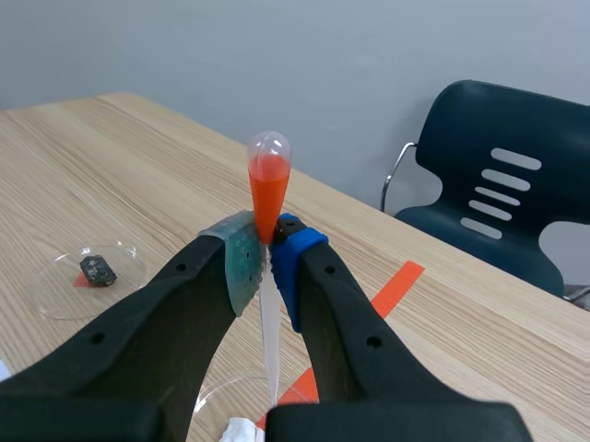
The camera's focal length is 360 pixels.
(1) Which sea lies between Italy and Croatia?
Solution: The Adriatic Sea lies between Italy and Croatia.
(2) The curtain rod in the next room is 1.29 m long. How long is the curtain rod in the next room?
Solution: The curtain rod is 1.29 m long.
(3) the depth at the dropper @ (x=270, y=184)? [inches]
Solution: about 3.4 in
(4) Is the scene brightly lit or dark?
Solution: Brightly and evenly lit
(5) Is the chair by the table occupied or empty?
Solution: It's empty
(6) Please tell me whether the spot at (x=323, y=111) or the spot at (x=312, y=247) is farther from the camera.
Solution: the spot at (x=323, y=111)
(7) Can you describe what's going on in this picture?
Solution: A black gripper with blue and grey-green wrapped tips holds a plastic dropper with orange-red in it over a clear dish on a wooden table, with another dish holding a small dark object and a dark chair nearby.
